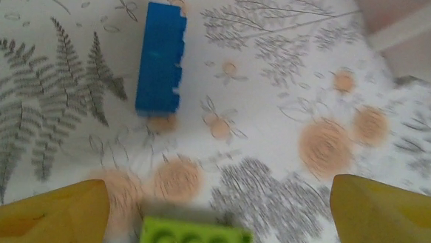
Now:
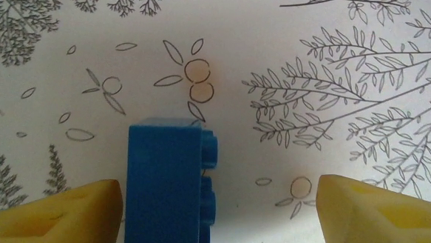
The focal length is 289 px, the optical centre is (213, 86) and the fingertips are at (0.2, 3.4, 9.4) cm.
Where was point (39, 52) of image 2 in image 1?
out of view
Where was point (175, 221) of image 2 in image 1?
[166, 43]
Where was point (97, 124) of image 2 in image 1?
[121, 24]
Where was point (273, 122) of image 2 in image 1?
[216, 34]
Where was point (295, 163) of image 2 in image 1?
[227, 56]
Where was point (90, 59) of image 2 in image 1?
out of view
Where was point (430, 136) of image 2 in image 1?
[298, 51]
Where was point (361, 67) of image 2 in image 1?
[262, 13]
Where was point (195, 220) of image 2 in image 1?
[175, 43]
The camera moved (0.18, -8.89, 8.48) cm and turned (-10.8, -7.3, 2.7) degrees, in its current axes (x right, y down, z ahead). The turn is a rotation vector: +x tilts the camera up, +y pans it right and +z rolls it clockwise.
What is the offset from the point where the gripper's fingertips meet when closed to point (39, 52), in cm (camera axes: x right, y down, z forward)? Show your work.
Same point in image 1: out of view, so can't triangulate
Estimated depth ~ 10.3 cm
Right of the camera = (x - centre x) * depth / focal length = (39 - 213) * 10.3 / 289 = -6.2 cm
Down from the camera = (y - centre y) * depth / focal length = (52 - 86) * 10.3 / 289 = -1.2 cm
Offset = (right, down, depth) - fingertips = (-6.2, -1.2, 10.3) - (0.2, 3.4, 9.4) = (-6.4, -4.6, 0.9) cm
If I closed now, would that point be between the fingertips? no
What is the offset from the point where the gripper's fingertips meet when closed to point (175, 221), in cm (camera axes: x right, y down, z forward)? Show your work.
Same point in image 1: (166, 43)
Lens distortion: small
Without the rotation = (166, 43) rotated by (10.8, 7.3, -2.7) degrees = (199, -13)
Parallax in y = -13 - 221 = -234 px
Pixels from centre = -13 - 86 = -99 px
Depth = (focal length * move down - pixels from centre * move ahead) / parallax = (289 * (-8.89) - (-99) * 8.48) / (-234) = (-2569.21 - (-839.52)) / (-234) = -1729.69 / (-234) = 7.4 cm
Right of the camera = (x - centre x) * depth / focal length = (175 - 213) * 7.4 / 289 = -1.0 cm
Down from the camera = (y - centre y) * depth / focal length = (221 - 86) * 7.4 / 289 = 3.5 cm
Offset = (right, down, depth) - fingertips = (-1.0, 3.5, 7.4) - (0.2, 3.4, 9.4) = (-1.2, 0.1, -2.0) cm
If I closed now, would that point be between the fingertips? yes
